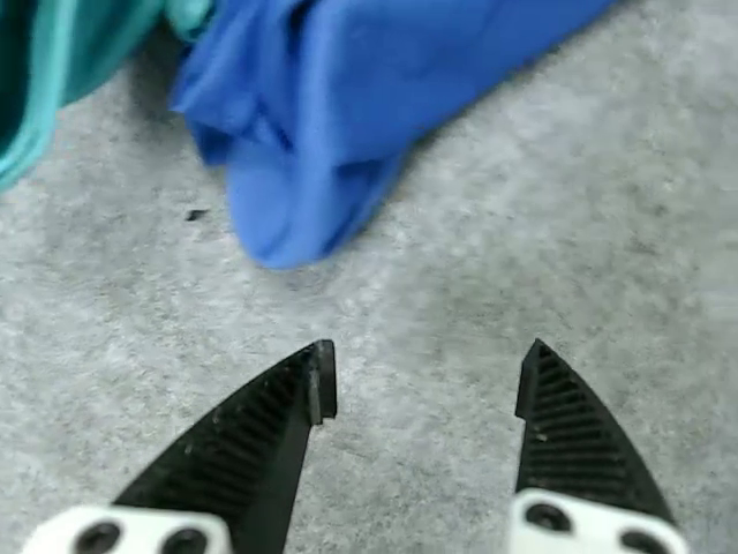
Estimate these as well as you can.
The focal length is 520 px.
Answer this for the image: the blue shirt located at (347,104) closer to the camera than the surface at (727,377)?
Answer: yep
